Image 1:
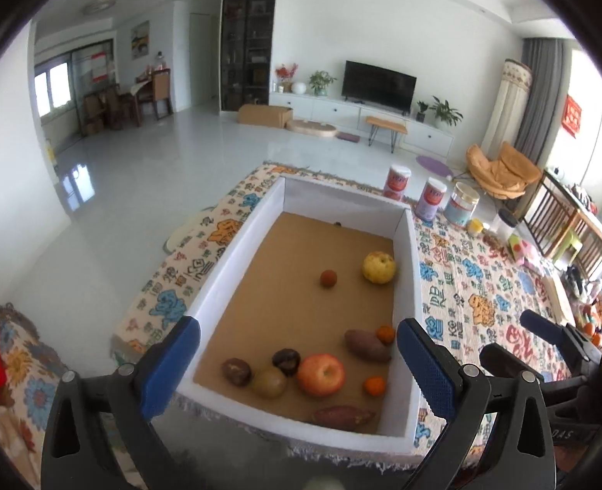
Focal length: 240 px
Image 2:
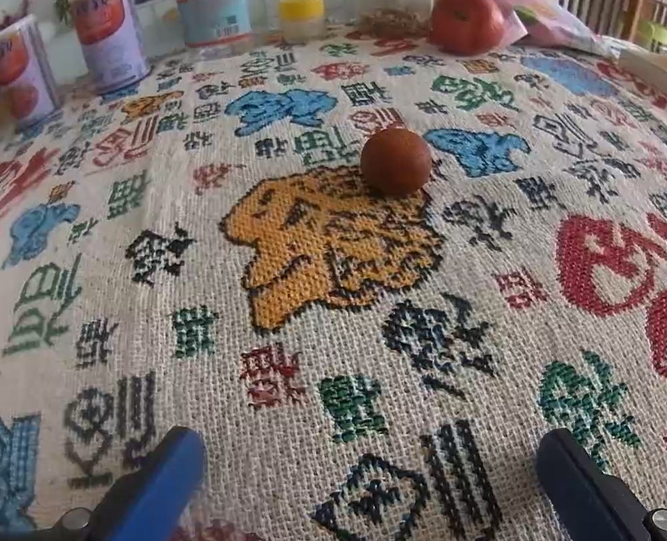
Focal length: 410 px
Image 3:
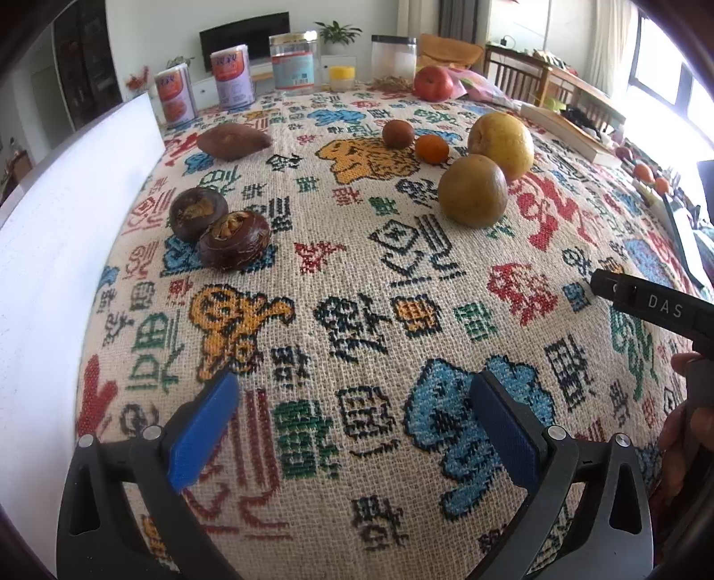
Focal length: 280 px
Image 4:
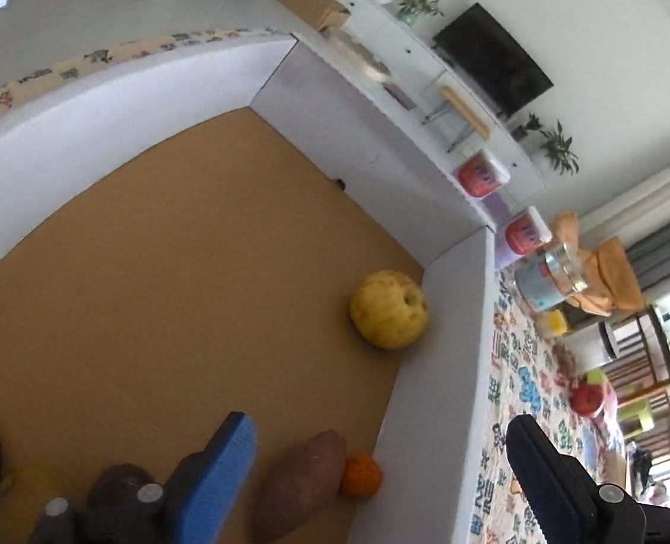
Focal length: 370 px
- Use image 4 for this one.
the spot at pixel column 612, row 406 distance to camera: 58.6 centimetres
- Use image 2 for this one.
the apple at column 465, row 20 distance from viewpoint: 29.7 centimetres
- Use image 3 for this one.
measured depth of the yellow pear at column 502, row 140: 16.6 centimetres
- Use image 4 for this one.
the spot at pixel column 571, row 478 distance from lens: 6.3 centimetres
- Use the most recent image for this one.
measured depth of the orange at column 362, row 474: 21.0 centimetres
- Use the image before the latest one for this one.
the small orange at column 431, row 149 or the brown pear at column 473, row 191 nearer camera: the brown pear
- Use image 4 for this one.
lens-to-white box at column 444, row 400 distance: 22.9 centimetres
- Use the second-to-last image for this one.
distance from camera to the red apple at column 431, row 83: 33.2 centimetres
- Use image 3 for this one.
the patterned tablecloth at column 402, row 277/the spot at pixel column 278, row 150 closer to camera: the patterned tablecloth at column 402, row 277
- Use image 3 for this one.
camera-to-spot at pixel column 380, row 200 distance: 18.3 centimetres
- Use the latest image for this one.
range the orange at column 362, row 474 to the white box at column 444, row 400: 7.5 centimetres
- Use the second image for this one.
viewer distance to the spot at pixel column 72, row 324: 14.8 centimetres
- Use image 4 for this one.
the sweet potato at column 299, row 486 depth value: 17.7 centimetres
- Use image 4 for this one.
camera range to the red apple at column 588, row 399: 51.8 centimetres
